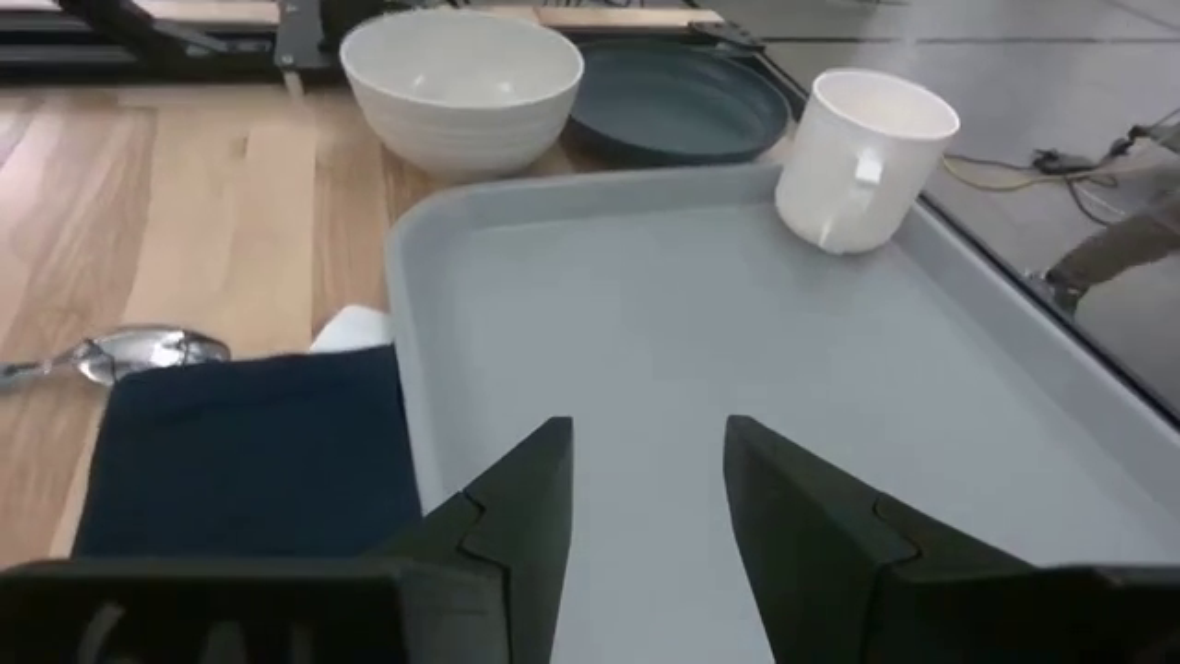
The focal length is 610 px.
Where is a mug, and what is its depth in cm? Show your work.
Position in the image: (837, 220)
Endpoints: (811, 242), (900, 79)
Size in the image = sqrt((900 - 811)^2 + (242 - 79)^2) = 186 px
True size: about 11.3 cm
Depth = focal length * true size / size in the image = 610 * 11.3 / 186 = 37.1 cm
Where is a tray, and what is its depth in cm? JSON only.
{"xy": [616, 301], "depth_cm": 34.5}
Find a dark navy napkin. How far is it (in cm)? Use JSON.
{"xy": [251, 463], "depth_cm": 23.6}
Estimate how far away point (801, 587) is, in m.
0.076
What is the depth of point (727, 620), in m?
0.229
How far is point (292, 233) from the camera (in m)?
0.355
